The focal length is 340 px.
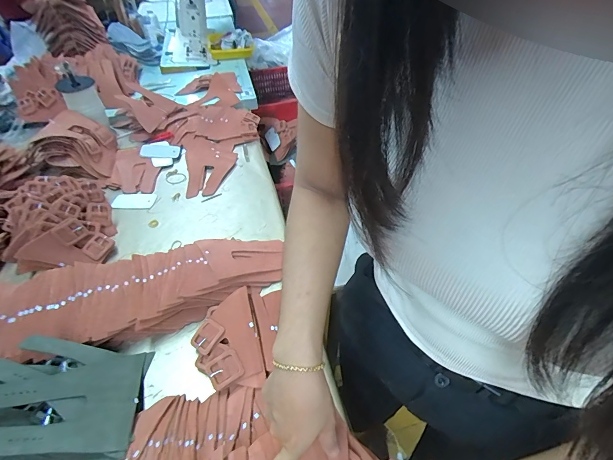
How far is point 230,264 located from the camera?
2.136 feet

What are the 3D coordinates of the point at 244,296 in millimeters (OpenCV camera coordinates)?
(-108, 116, 600)

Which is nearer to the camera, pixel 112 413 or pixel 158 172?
pixel 112 413

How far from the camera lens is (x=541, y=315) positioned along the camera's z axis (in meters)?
0.188

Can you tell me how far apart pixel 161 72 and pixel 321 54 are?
130.6 centimetres

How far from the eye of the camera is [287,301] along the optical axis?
363mm

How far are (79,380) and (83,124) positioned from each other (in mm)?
709

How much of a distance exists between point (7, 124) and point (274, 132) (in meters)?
0.866

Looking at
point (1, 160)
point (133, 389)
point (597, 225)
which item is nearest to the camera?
point (597, 225)

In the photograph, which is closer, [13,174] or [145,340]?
[145,340]

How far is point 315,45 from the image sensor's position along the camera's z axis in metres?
0.245

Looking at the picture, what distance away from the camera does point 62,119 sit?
0.893 meters

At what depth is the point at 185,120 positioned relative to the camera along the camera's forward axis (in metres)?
1.054

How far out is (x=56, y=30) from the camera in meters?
1.238

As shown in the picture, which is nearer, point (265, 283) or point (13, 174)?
point (265, 283)

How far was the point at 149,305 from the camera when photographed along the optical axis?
1.893ft

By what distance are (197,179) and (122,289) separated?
1.222ft

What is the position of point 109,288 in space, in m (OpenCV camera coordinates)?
(-0.343, 0.102, 0.597)

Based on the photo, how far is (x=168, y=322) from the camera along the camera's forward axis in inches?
23.09

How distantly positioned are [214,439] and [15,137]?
1129 mm

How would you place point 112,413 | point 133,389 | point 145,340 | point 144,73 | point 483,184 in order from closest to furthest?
point 483,184, point 112,413, point 133,389, point 145,340, point 144,73

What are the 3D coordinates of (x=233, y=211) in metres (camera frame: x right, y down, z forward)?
(-0.171, -0.043, 0.805)

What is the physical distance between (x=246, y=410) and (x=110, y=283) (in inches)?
13.07
